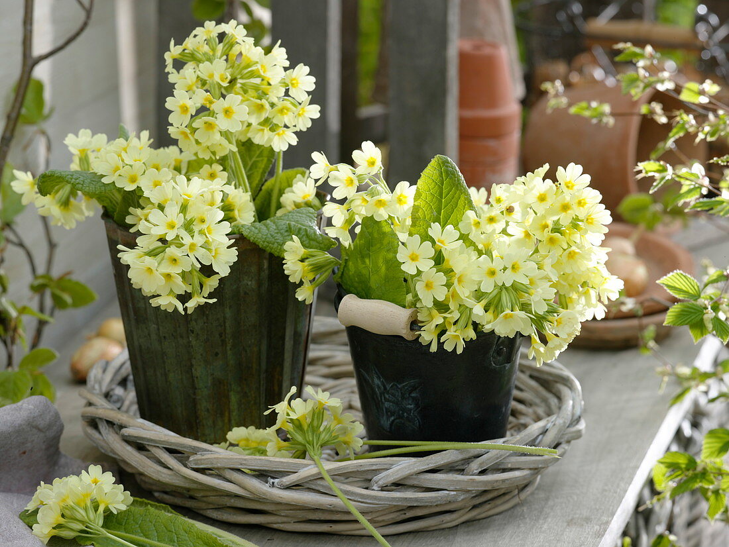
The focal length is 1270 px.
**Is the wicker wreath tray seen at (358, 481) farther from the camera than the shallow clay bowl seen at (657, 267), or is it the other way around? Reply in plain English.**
Of the wicker wreath tray seen at (358, 481) and the shallow clay bowl seen at (657, 267), the camera is farther from the shallow clay bowl.

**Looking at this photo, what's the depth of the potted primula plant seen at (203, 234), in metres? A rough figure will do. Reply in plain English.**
The camera sees the potted primula plant seen at (203, 234) at a depth of 0.88 m.

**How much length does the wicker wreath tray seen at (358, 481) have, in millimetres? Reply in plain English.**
The estimated length of the wicker wreath tray seen at (358, 481) is 350 mm.

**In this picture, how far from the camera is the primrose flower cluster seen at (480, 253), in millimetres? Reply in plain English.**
From the viewpoint of this photo, the primrose flower cluster seen at (480, 253) is 896 mm away.

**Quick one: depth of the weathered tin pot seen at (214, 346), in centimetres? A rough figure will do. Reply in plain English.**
Relative to the camera, the weathered tin pot seen at (214, 346) sits at a depth of 96 cm.

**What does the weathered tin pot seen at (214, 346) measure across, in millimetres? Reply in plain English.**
In reality, the weathered tin pot seen at (214, 346) is 166 mm wide.

